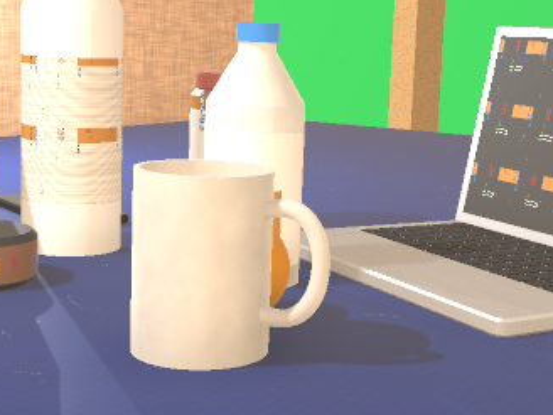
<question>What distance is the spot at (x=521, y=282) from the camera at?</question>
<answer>74.2 cm</answer>
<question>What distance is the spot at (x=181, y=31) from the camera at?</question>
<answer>203.0 cm</answer>
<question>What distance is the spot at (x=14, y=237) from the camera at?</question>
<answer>72.7 cm</answer>
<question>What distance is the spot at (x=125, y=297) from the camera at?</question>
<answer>71.6 cm</answer>
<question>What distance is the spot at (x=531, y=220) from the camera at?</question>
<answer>90.4 cm</answer>
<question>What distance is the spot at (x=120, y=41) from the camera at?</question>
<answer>84.1 cm</answer>
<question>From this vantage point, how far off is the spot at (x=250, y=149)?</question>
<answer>73.0 cm</answer>
